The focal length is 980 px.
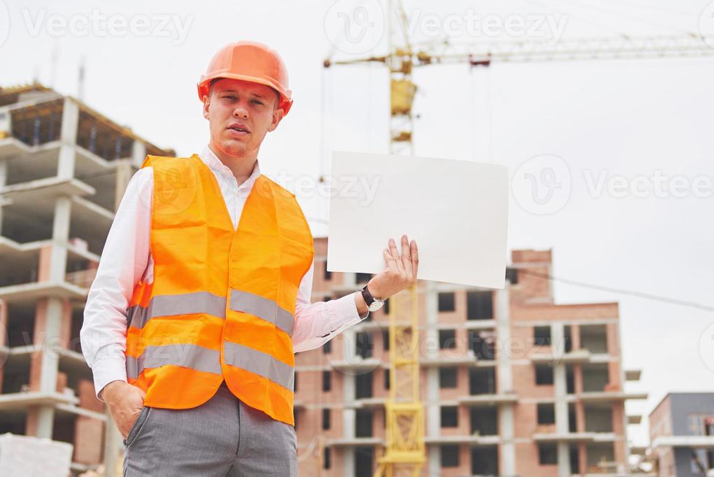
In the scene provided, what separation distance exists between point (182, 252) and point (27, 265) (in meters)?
48.5

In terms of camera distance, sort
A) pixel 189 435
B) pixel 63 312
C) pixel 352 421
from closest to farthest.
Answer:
pixel 189 435
pixel 63 312
pixel 352 421

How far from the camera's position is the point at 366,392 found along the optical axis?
188ft

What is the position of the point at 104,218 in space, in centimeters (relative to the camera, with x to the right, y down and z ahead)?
(-1249, -99, 4910)

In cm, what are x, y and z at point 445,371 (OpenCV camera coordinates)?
(504, 758, 5578)

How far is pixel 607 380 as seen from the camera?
54.8 meters

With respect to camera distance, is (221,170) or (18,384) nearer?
(221,170)

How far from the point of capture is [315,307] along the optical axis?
2939 mm

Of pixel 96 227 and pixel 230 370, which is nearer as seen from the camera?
pixel 230 370

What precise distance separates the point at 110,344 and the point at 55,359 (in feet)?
144

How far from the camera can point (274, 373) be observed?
256cm

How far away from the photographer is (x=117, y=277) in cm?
254

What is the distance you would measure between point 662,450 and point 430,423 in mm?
25068

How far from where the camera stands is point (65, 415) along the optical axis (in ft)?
151

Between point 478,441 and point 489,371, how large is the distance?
429 centimetres

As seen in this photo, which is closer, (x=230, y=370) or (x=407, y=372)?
(x=230, y=370)

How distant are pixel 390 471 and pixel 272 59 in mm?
49459

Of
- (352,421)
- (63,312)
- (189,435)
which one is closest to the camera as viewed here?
(189,435)

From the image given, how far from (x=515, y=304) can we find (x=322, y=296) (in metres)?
11.3

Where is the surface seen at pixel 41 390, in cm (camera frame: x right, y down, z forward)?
(-1362, 657, 4326)

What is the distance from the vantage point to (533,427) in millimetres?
53811

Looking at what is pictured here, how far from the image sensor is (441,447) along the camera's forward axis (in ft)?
179

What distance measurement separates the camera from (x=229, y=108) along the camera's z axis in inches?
106
